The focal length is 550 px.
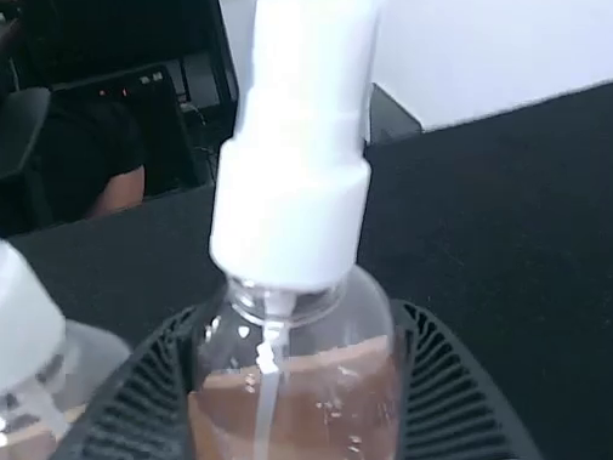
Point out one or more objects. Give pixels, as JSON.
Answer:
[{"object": "bottle", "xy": [295, 419]}]

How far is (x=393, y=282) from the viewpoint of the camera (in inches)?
8.93

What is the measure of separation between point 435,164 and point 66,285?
0.19 meters

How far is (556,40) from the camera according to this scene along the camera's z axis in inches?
22.46

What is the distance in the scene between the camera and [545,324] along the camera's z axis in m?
0.20

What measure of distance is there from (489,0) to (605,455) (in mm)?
607

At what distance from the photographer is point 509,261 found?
8.78 inches

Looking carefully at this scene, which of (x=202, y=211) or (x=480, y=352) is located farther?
(x=202, y=211)

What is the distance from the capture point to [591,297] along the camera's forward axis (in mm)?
202

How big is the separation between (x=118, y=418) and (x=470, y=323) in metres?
0.14

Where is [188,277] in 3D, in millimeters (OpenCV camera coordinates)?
(-53, 21, 249)

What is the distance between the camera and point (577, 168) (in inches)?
10.43

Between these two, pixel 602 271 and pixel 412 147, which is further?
pixel 412 147

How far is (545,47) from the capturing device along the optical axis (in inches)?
23.25

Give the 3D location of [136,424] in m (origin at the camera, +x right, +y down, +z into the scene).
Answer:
(-0.028, 0.032, 0.091)

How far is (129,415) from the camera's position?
0.304ft

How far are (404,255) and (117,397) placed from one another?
0.521 feet

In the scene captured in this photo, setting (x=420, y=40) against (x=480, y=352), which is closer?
(x=480, y=352)
